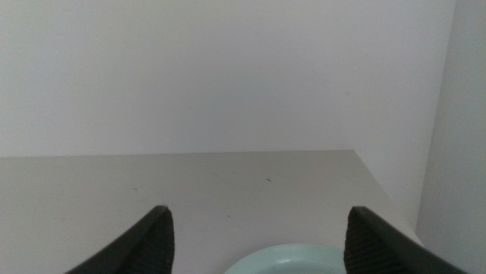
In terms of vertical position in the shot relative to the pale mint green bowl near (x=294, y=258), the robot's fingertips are further up.
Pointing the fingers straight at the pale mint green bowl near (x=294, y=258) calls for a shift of 47 millimeters right and 177 millimeters down.
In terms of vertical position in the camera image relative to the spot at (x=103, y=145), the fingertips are further down.
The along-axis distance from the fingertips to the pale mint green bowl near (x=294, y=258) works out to 199 millimeters.
